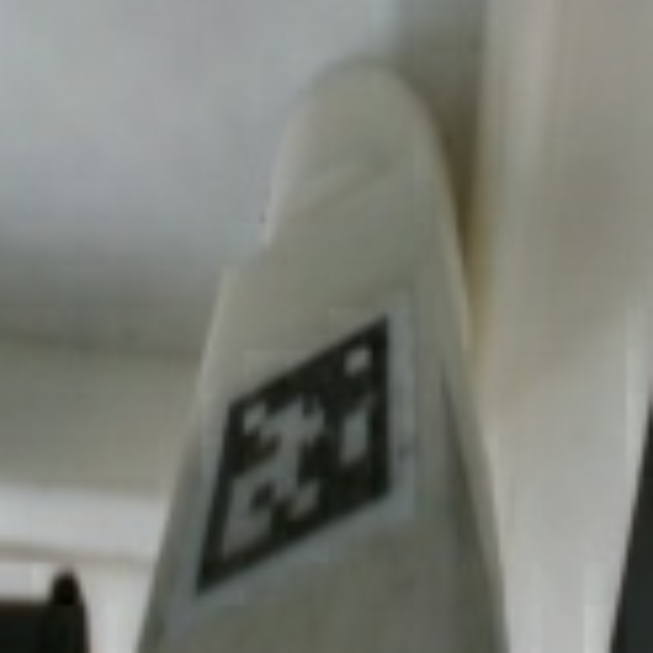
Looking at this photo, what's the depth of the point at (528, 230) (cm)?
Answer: 12.4 centimetres
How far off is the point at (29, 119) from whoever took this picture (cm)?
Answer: 14.9 centimetres
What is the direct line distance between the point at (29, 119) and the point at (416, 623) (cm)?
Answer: 10.5 centimetres
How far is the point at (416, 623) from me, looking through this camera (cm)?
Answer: 7.0 centimetres
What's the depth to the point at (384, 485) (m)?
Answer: 0.080 metres
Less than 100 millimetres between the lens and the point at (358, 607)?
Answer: yes
